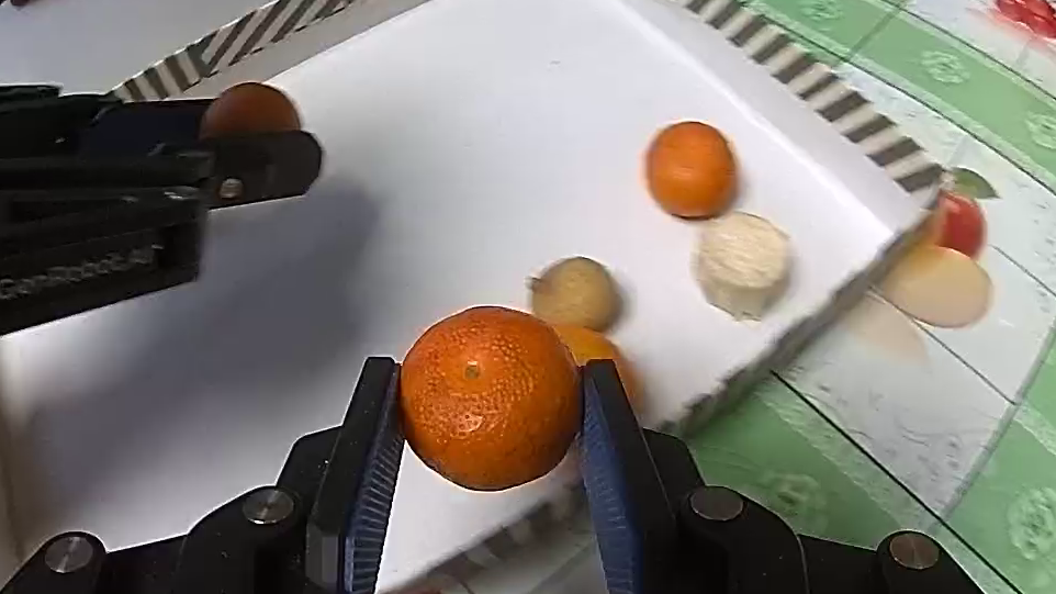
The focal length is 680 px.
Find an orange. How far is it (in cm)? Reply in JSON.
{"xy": [489, 381], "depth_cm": 10.5}
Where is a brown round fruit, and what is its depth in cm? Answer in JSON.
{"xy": [250, 104], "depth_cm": 19.1}
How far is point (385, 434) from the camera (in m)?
0.098
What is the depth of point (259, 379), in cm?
20.4
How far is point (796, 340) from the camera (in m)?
0.172
